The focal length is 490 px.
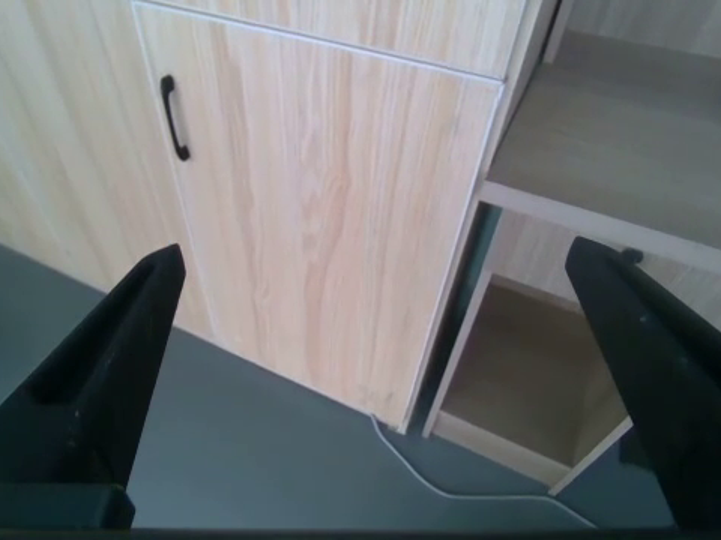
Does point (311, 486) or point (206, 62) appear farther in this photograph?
point (311, 486)

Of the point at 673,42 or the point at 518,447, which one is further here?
the point at 518,447

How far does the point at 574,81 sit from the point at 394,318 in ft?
1.380

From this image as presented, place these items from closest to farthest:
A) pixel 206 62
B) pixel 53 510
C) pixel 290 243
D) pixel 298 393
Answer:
1. pixel 53 510
2. pixel 206 62
3. pixel 290 243
4. pixel 298 393

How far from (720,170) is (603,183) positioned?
14.5 cm

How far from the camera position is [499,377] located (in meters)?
1.052

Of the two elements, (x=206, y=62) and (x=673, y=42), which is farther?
(x=673, y=42)

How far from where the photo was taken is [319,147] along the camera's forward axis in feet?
2.002

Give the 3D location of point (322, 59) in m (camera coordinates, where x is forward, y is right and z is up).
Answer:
(0.528, -0.041, 0.222)

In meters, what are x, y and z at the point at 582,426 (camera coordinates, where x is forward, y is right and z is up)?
(0.961, 0.417, -0.299)

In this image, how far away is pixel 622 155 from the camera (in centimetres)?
59.7

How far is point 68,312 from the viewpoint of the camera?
1.354 m

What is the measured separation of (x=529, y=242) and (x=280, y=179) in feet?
1.080

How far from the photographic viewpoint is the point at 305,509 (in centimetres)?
98.0

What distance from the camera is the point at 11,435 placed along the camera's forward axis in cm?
7.1

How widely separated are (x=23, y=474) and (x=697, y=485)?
4.16 inches

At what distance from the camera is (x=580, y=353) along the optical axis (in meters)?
1.099

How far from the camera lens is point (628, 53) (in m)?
0.774

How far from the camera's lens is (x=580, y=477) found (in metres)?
1.044

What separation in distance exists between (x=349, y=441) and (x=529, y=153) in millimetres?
734

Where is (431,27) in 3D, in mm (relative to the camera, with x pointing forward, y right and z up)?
(463, 64, 221)

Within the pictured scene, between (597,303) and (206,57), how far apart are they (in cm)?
58.6

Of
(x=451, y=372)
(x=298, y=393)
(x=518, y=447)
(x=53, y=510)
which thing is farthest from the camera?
(x=298, y=393)
